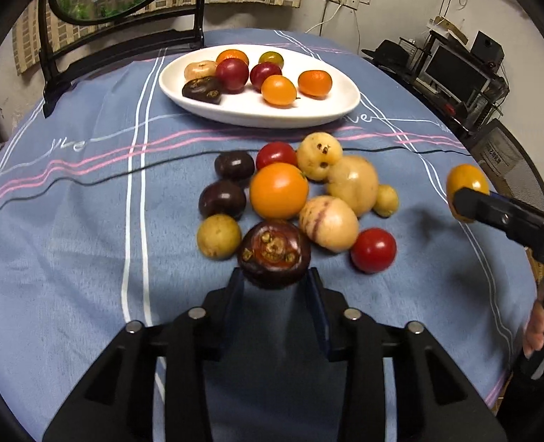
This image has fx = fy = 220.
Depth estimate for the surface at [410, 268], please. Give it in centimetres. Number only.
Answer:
14.1
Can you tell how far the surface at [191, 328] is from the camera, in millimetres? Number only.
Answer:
69
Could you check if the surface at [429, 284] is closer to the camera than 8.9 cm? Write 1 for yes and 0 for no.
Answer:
0
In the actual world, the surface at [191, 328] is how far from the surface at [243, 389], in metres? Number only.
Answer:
0.057
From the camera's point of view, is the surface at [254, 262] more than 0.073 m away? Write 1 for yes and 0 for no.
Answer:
1
